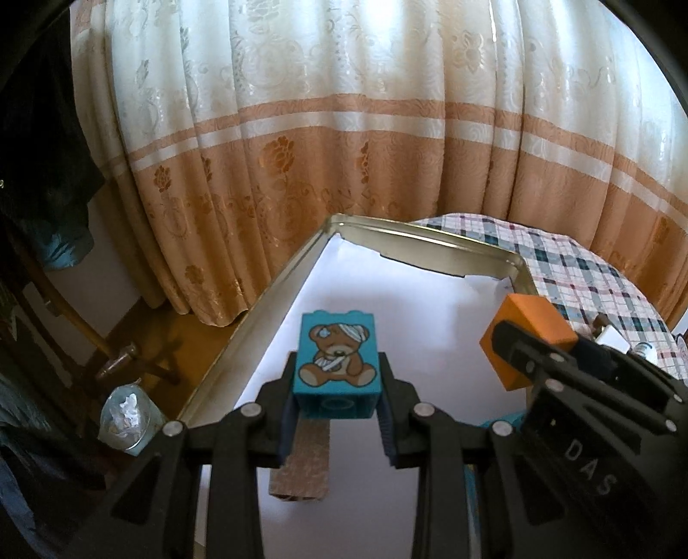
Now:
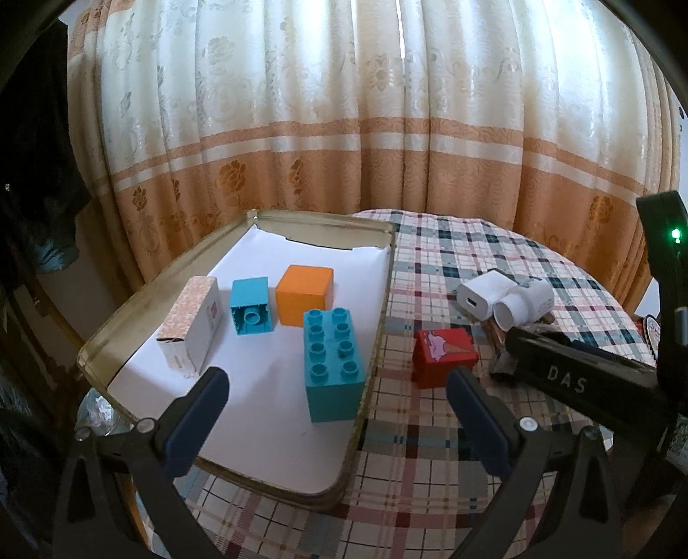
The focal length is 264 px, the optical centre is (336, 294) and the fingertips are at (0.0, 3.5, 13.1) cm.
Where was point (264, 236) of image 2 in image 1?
[351, 249]
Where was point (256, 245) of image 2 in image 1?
[343, 260]
